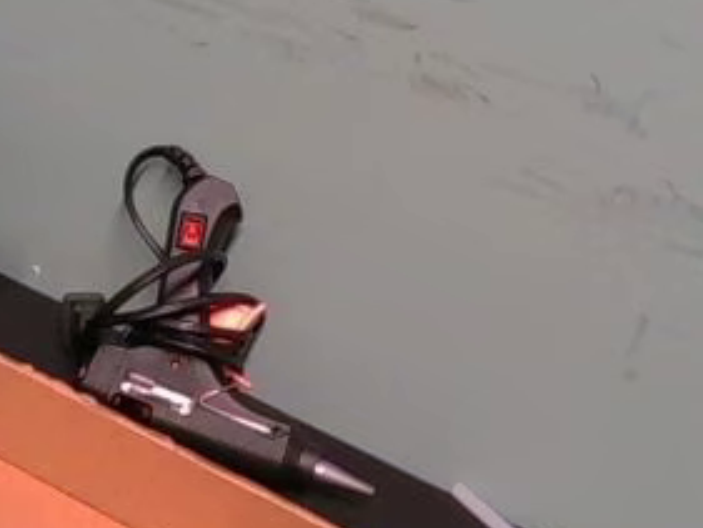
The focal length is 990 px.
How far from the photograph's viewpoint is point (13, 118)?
43.7 centimetres

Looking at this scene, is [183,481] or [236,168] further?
[236,168]

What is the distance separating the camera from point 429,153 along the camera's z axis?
1.269ft

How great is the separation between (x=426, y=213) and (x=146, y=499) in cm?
15.4

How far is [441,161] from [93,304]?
0.523 feet

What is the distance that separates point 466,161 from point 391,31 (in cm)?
5.6

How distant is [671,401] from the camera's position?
38.9 cm

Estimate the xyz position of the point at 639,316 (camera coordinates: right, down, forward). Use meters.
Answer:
(0.111, 0.021, 0.383)

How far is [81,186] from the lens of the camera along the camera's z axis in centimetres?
43.7

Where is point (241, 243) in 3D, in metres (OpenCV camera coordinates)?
(-0.047, -0.008, 0.421)

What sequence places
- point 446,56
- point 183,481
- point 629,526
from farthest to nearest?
point 629,526
point 446,56
point 183,481

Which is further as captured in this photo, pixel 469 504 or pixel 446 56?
pixel 469 504

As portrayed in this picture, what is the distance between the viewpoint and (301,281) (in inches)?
16.48

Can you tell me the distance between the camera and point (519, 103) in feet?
1.221

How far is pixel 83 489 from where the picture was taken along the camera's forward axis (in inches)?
13.47

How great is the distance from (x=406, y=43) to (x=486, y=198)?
0.066 m

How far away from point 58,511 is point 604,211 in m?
0.227

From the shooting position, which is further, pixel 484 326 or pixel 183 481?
pixel 484 326

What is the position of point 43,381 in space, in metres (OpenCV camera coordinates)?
(-0.106, 0.041, 0.336)

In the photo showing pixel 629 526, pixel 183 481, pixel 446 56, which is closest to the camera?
pixel 183 481

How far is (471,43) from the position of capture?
0.371 m

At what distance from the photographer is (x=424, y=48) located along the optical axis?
376mm

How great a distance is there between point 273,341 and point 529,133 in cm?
14.3
